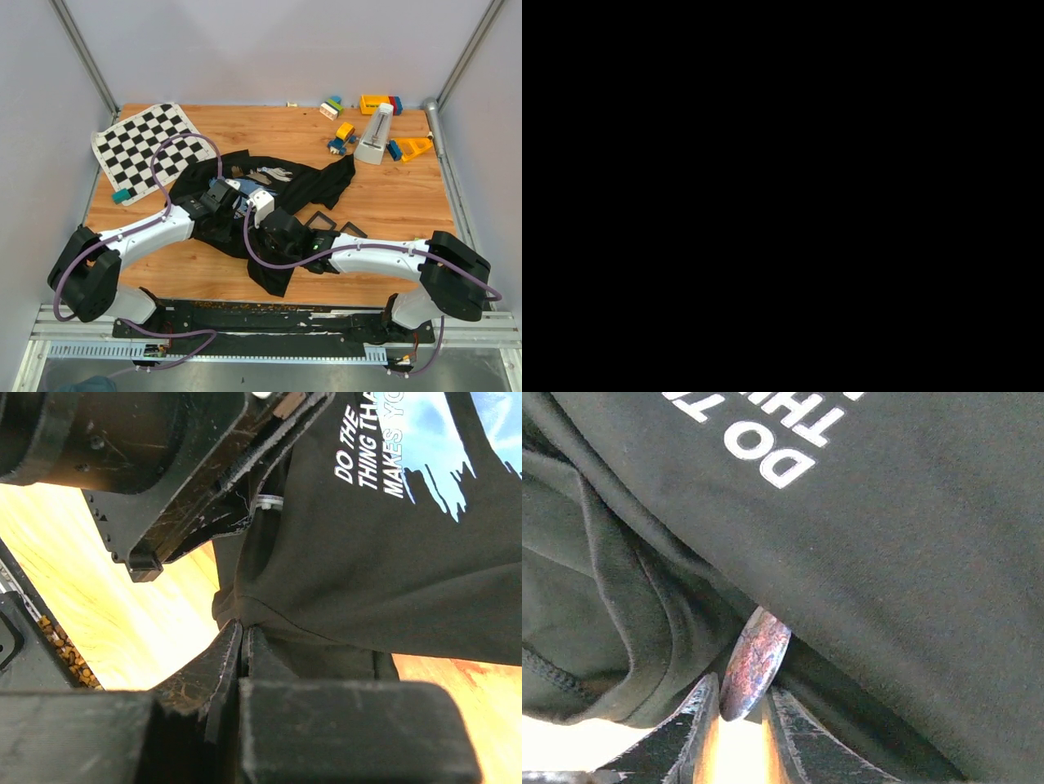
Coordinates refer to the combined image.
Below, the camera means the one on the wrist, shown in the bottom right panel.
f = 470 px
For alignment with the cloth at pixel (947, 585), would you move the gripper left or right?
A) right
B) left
A) right
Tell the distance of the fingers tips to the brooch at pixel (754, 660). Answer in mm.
15 mm
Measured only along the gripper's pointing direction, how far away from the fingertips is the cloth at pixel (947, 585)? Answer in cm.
0.7 cm
